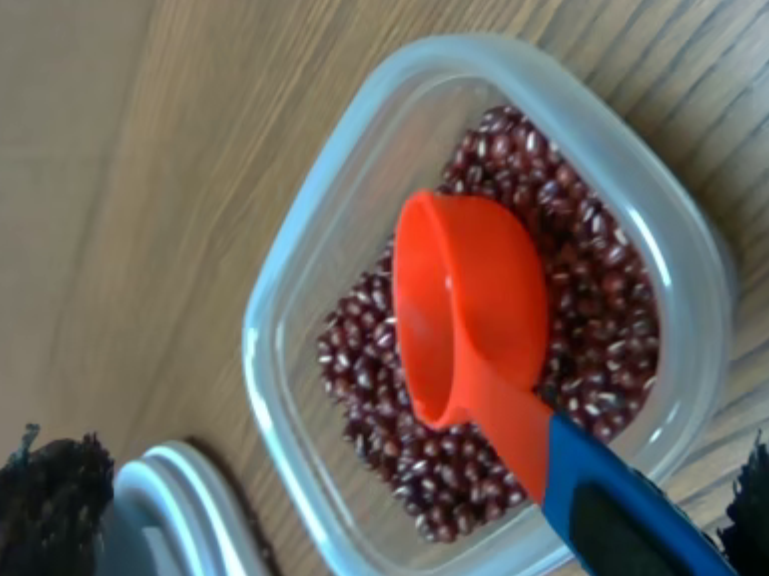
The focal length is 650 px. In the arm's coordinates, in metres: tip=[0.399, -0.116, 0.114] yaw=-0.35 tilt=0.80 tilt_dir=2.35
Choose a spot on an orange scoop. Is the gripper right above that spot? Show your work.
Orange scoop: pixel (470, 307)
Going straight down, the gripper lands at: (727, 325)
Offset right in the picture ≈ -0.045 m
Offset up in the picture ≈ 0.008 m
Picture right, in the arm's axes = (cos(yaw), sin(yaw)) = (cos(-0.35), sin(-0.35)) = (0.939, -0.343)
Picture up, in the arm's axes = (-sin(yaw), cos(yaw)) = (0.343, 0.939)
Move = offset right · picture right + offset up · picture up = -0.045 · (0.939, -0.343) + 0.008 · (0.343, 0.939) = (-0.040, 0.023) m
Target = tip + move = (0.399, -0.116) + (-0.040, 0.023) = (0.359, -0.093) m
Length of the move = √((-0.040)² + 0.023²) = 0.046 m
Lined up (within 0.02 m)? 0.046 ≥ 0.02, so no
